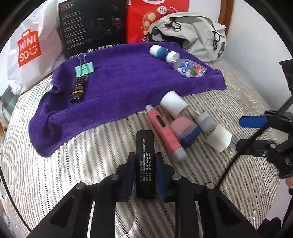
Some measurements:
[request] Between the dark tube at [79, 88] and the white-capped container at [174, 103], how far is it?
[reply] 0.162 m
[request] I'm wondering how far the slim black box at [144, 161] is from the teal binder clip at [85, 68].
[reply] 0.229 m
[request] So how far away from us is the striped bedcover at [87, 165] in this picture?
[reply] 0.117 m
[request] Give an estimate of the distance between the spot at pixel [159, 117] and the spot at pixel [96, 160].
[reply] 0.094 m
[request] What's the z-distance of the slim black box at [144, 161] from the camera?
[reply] 0.115 m
